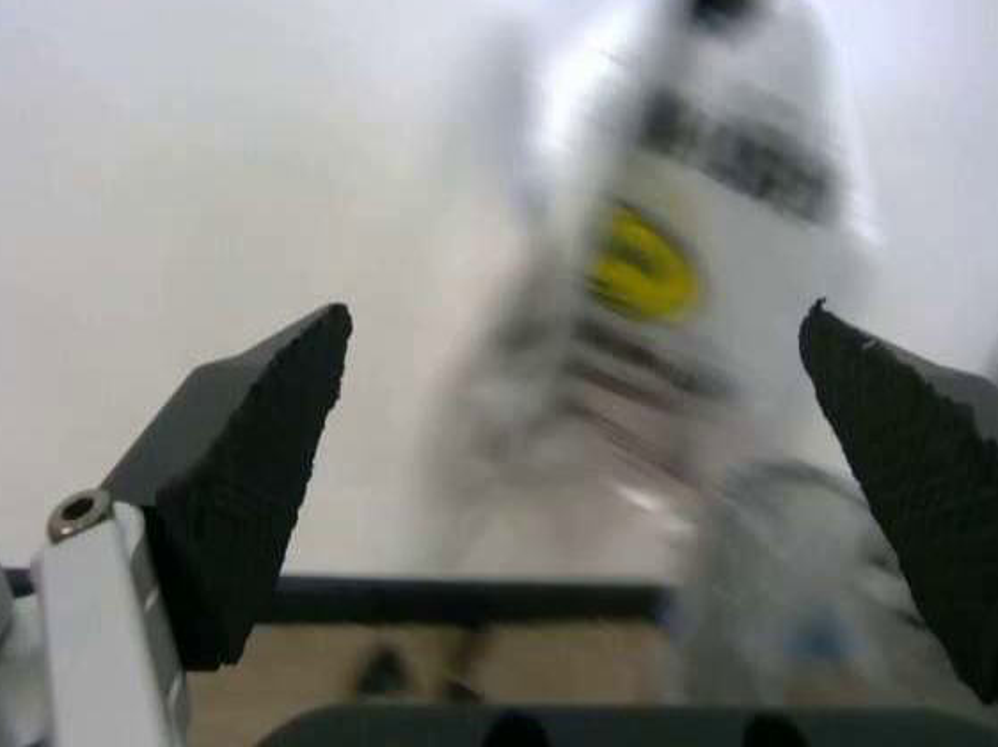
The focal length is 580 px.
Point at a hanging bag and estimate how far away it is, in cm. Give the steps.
Position in the image: (672, 270)
Opposite edges: (493, 226), (866, 260)
Span in pixels = sqrt((866 - 493)**2 + (260 - 226)**2) = 375 px
Actual span ~ 27.3 cm
Depth = focal length * actual span / span in pixels = 580 * 27.3 / 375 = 42.2 cm
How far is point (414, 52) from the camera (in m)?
0.37
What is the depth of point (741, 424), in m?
0.48
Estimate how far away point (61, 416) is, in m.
0.43
